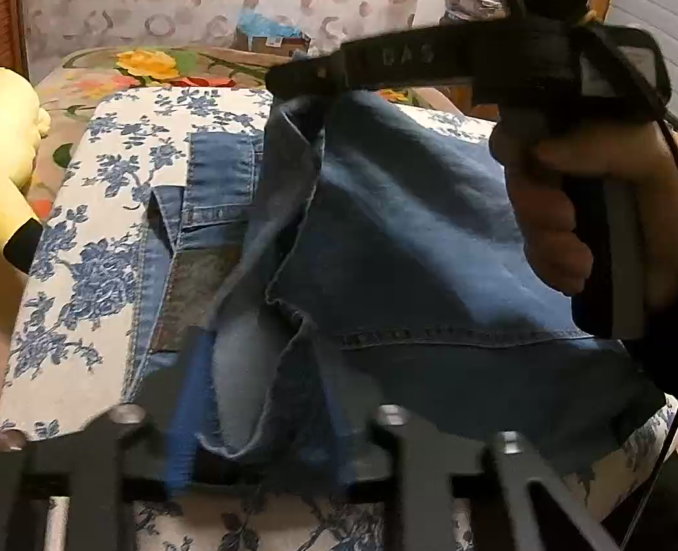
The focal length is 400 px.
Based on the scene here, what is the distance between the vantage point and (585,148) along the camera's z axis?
109mm

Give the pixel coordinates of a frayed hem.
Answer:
[257, 391]

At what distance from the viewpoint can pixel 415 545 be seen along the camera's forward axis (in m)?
0.051

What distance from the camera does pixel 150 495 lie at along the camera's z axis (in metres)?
0.062

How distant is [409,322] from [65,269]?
18.9cm

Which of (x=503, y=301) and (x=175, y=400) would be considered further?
(x=503, y=301)

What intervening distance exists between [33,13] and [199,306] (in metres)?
2.143

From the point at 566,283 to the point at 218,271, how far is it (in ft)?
0.542

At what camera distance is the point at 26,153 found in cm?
43.0

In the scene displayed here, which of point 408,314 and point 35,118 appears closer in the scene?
point 408,314

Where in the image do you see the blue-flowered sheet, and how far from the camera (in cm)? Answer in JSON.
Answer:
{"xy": [89, 261], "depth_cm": 20.2}

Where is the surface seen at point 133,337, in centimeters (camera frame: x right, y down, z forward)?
(-10.1, 3.3, 17.9)

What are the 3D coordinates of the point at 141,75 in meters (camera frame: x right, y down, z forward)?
(-0.536, -0.564, 0.923)

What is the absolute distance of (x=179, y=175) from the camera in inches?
10.84

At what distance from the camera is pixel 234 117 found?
0.358 metres

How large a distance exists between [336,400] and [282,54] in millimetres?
1870

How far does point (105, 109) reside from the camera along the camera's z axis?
32.0 centimetres

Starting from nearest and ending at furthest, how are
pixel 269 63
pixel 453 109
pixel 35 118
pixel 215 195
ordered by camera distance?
1. pixel 215 195
2. pixel 35 118
3. pixel 269 63
4. pixel 453 109

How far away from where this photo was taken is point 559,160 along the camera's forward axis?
0.382 feet
